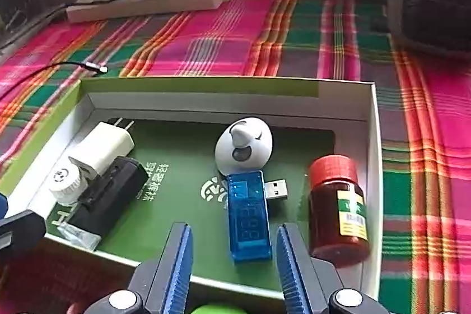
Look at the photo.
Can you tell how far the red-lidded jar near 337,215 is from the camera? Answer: Depth: 15.8 centimetres.
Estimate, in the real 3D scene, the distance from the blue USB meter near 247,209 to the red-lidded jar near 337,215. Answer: Roughly 5.1 centimetres in a straight line.
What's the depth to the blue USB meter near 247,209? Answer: Maybe 18.6 centimetres.
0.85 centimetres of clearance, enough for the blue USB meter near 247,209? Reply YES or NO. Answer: NO
